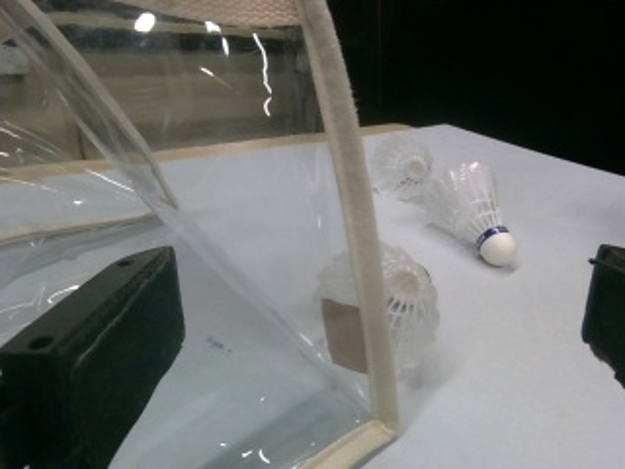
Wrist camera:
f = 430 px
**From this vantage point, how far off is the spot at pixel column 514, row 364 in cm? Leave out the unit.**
21.6

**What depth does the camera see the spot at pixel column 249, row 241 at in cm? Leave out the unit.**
31.3

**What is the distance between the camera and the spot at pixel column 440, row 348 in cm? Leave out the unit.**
22.4

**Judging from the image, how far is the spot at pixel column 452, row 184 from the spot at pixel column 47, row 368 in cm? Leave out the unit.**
31.2

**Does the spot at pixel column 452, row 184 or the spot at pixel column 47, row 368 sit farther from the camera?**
spot at pixel column 452, row 184

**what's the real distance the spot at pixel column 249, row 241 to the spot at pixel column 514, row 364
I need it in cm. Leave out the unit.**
19.1

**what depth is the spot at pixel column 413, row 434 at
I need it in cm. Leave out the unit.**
17.3

